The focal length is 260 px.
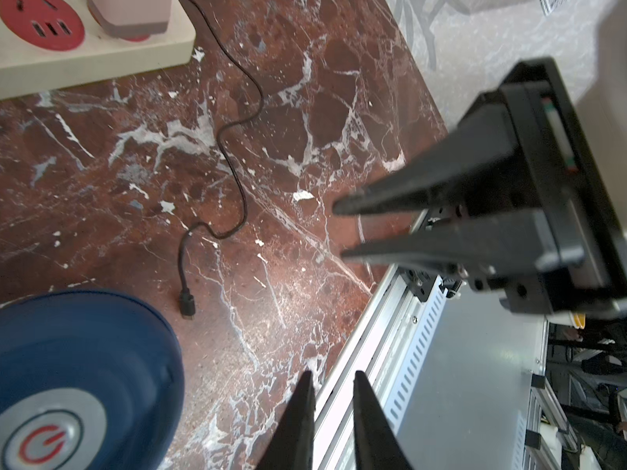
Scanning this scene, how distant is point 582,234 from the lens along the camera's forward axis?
0.294ft

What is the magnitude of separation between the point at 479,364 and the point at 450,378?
10.3cm

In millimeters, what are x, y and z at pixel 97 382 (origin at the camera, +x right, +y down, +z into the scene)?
(-76, 49, 100)

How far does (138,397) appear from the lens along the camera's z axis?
0.106 metres

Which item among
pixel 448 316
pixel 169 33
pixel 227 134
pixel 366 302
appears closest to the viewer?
pixel 169 33

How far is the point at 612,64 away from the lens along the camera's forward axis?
0.052m

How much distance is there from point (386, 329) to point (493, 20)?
1.803ft

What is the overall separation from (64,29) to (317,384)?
32.9 cm

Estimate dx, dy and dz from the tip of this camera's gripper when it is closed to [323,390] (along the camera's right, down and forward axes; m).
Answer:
(0.004, 0.103, 0.182)

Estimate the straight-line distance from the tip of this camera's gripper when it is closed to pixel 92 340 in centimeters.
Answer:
8.9

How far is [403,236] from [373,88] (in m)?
0.376

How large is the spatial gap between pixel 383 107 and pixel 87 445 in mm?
456

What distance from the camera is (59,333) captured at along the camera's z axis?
0.327ft

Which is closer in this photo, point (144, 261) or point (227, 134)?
point (144, 261)

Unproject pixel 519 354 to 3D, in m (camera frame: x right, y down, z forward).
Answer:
(0.484, 0.261, 0.578)

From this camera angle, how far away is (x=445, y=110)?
593 millimetres

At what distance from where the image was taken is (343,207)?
0.123 meters

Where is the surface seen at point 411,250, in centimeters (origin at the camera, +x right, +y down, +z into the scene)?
(4.2, 0.6, 10.8)

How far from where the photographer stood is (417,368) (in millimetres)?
362

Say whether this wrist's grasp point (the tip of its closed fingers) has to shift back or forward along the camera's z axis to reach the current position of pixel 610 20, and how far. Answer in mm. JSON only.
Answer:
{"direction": "back", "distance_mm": 45}

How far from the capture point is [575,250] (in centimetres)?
8.8

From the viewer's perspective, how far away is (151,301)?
20.9 centimetres

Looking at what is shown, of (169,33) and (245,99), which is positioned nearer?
(169,33)

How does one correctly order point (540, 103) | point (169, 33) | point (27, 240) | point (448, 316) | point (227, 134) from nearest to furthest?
1. point (540, 103)
2. point (27, 240)
3. point (169, 33)
4. point (227, 134)
5. point (448, 316)

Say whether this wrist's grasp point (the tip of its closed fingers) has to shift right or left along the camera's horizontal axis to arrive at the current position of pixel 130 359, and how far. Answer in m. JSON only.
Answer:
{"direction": "left", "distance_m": 0.077}

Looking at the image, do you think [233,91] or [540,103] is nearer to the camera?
[540,103]

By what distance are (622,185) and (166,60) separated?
300mm
